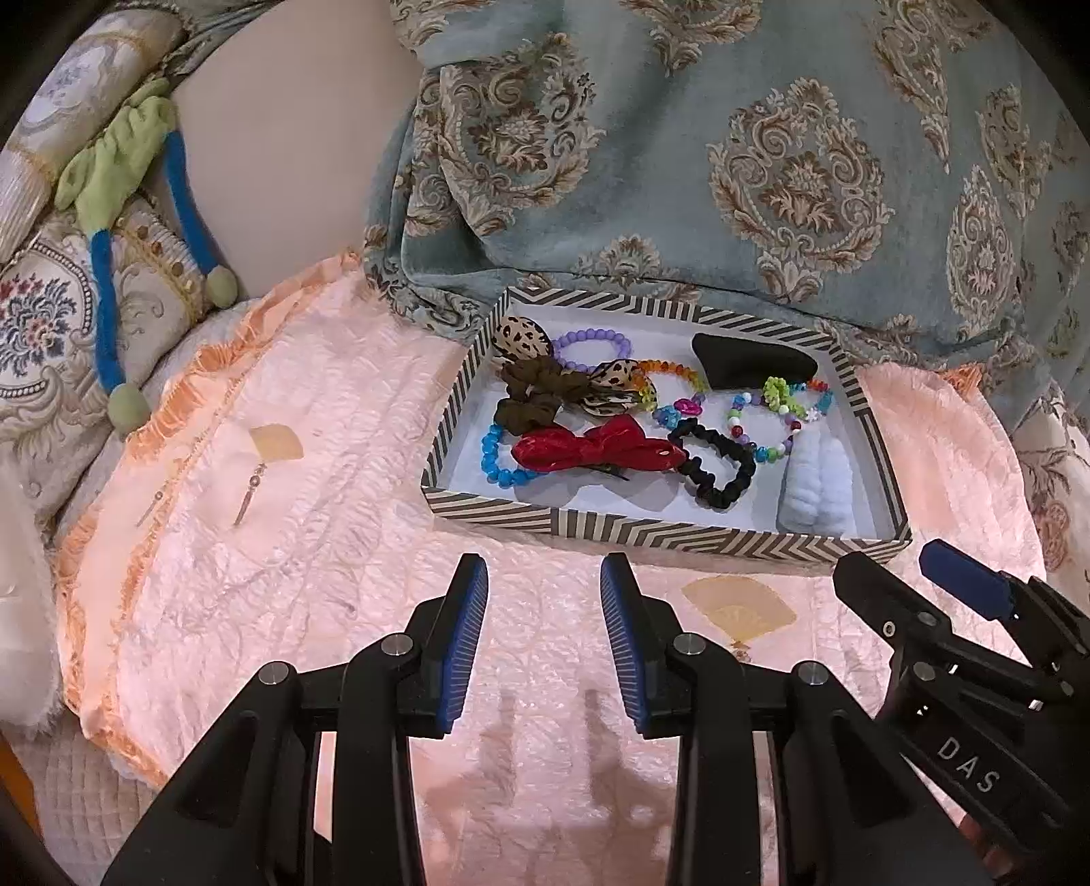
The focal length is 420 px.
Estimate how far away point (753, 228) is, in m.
0.332
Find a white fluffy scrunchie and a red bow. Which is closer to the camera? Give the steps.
White fluffy scrunchie: pixel (815, 506), depth ≈ 22.6 cm
Red bow: pixel (543, 450), depth ≈ 25.1 cm
Compare the depths: 22.6 < 25.1
Closer to the camera: white fluffy scrunchie
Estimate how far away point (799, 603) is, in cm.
21.7
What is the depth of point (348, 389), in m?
0.340
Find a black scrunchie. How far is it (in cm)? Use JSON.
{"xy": [721, 499], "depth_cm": 25.7}
